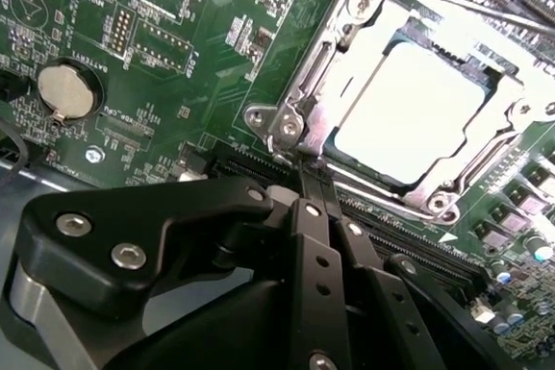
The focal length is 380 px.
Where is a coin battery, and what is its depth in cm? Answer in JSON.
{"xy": [67, 88], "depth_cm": 13.7}
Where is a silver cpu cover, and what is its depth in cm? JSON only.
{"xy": [353, 50], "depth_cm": 12.5}
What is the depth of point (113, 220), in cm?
7.8
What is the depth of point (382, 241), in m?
0.17
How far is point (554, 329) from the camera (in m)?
0.20
